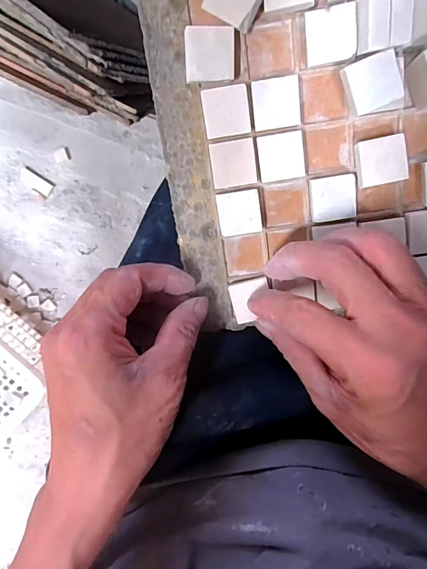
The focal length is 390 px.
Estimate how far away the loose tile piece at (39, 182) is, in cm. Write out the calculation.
Endpoints: (20, 170), (52, 192)
Real size ≈ 8.3 cm
Size in the image = √((52 - 20)² + (192 - 170)²) = 39 px
Depth = focal length · real size / size in the image = 390 · 8.3 / 39 = 83.0 cm
